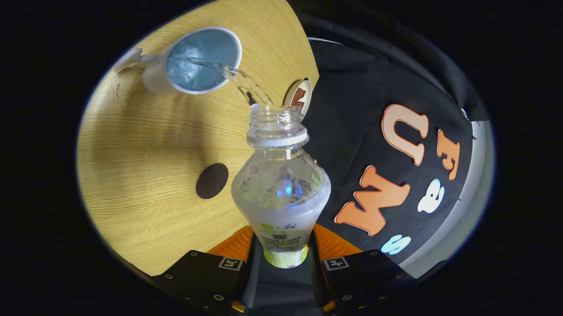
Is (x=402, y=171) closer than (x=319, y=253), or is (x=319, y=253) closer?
(x=319, y=253)

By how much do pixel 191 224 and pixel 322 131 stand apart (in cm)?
65.8

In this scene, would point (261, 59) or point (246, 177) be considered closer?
point (246, 177)

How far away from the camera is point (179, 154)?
20.4 centimetres

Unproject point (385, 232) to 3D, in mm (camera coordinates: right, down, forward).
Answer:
(537, 427, 554)

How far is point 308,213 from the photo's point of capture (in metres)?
0.074

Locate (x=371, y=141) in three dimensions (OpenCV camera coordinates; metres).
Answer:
(0.396, -0.116, 0.578)

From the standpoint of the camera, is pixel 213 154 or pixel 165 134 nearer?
pixel 165 134

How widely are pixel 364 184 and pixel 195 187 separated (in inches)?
25.52

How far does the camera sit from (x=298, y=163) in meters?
0.080

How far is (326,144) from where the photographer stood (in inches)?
25.32

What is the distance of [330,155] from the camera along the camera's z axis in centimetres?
63.8

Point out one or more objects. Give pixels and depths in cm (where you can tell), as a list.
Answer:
- wooden table (144,144)
- black cloth wall (351,131): 60.6 cm
- clear plastic bottle (280,184)
- white cup (193,61)
- dark round coaster (212,181): 31.3 cm

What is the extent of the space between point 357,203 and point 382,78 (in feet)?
2.604

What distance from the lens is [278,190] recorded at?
0.073 m

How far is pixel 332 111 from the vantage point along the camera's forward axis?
629mm

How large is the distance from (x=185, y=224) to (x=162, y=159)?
0.666 ft

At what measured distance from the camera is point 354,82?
1.906 ft
